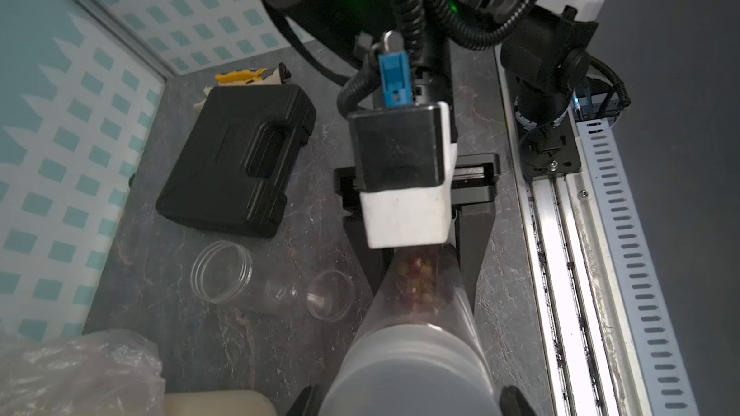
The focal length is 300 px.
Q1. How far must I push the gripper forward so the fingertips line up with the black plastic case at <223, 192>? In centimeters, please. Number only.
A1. 35.4

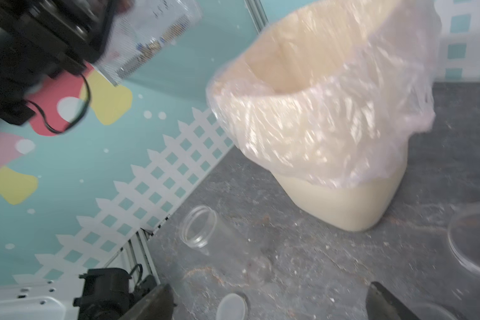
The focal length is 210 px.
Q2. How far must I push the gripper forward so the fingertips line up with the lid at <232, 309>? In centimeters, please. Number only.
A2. 17.0

